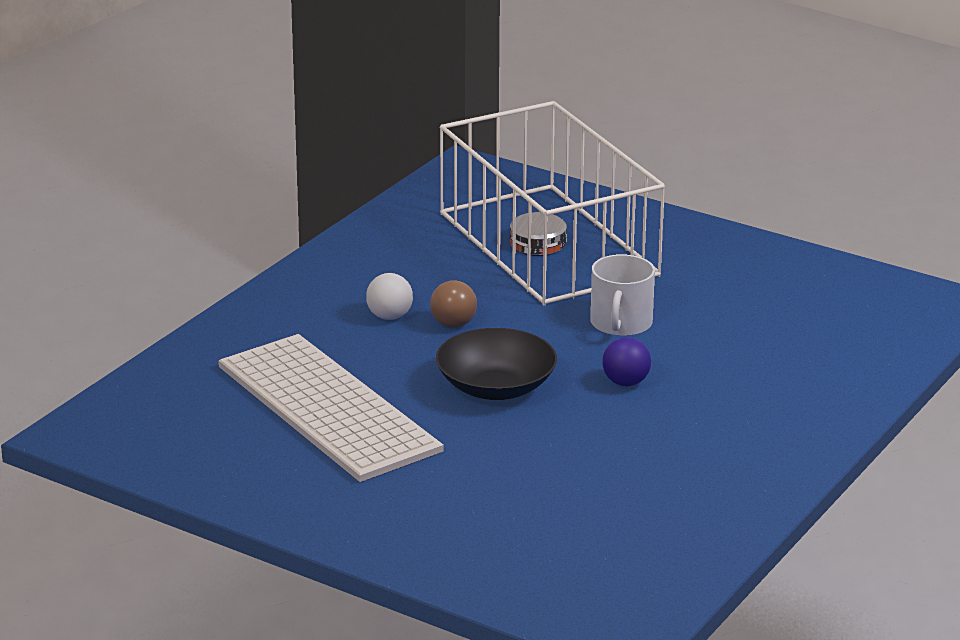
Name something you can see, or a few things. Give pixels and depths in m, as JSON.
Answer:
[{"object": "ball", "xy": [626, 361], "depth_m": 3.434}]

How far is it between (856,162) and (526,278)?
7.338 ft

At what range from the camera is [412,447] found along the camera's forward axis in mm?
3302

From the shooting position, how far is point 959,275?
533.8 cm

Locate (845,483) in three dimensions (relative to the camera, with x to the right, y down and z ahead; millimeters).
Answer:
(473, 212, 3293)

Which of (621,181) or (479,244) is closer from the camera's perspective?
(479,244)

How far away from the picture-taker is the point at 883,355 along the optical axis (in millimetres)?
3553

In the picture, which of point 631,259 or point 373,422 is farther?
point 631,259

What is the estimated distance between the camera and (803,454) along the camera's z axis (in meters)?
3.325

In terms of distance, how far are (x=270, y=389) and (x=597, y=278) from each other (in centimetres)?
49.6

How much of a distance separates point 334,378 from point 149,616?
972mm

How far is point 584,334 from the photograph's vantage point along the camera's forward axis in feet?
11.814

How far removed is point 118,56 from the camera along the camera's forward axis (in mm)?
6329

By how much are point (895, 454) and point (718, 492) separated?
154.7 cm

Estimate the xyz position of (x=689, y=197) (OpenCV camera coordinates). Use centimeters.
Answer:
(46.6, -27.2, 565.4)

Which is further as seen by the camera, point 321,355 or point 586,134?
point 586,134

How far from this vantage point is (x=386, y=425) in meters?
3.350

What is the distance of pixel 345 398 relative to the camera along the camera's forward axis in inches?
134.36
